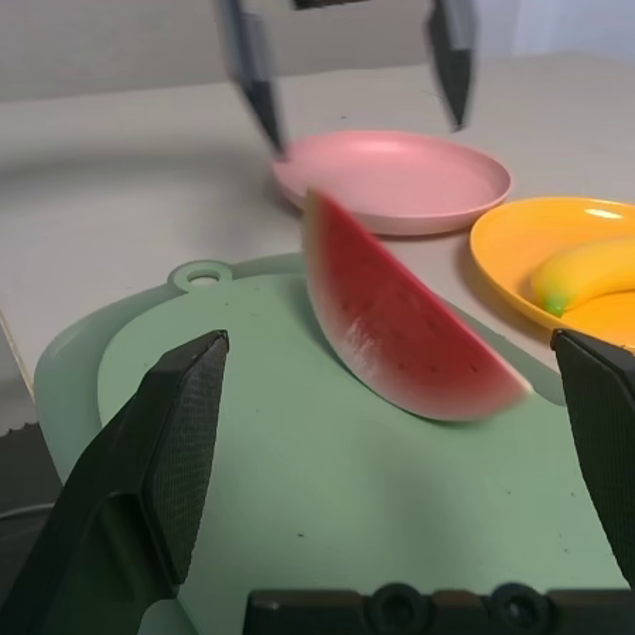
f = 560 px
[INFO] max dimension of the watermelon: 11.1 cm
[INFO] depth order the watermelon vs the pink plate - farther: the pink plate
[INFO] depth reading for the banana: 30.9 cm
